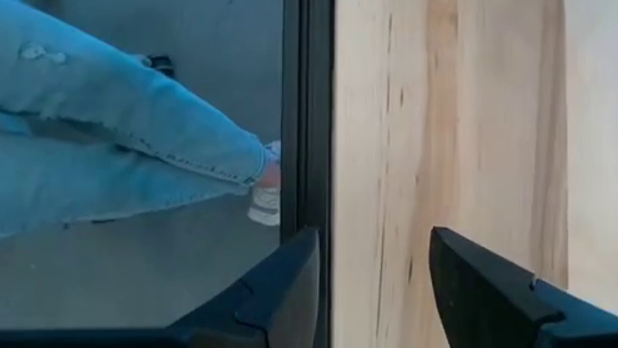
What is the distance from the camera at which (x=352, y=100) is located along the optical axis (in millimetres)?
168

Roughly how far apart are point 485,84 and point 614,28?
58mm

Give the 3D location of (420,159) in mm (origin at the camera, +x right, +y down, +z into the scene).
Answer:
(46, -6, 164)

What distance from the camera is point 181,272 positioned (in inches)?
39.07

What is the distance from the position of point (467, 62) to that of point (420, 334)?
113mm

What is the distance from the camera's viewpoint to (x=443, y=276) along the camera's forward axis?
91 millimetres

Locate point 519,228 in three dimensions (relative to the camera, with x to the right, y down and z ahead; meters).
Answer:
(0.086, 0.022, 0.157)

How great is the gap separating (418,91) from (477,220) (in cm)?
5.8

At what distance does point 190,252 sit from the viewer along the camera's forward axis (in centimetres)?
98.9

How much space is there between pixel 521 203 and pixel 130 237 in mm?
1008

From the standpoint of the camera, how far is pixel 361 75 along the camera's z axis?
16.8 cm

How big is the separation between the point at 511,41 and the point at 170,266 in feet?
3.187

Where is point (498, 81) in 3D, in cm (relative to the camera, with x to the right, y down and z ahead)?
(7.8, -3.8, 16.1)

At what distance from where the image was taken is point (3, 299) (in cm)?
106.4

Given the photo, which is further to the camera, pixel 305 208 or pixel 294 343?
pixel 305 208

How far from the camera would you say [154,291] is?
1.001 m

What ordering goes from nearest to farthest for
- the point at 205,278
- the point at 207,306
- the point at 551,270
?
the point at 207,306, the point at 551,270, the point at 205,278

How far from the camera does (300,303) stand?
3.01 inches

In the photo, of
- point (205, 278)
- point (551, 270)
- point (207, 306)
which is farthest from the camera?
point (205, 278)

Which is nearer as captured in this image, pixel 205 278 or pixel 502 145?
pixel 502 145

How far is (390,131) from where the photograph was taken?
0.543 ft

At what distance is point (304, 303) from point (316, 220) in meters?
0.087

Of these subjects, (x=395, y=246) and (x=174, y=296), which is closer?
(x=395, y=246)
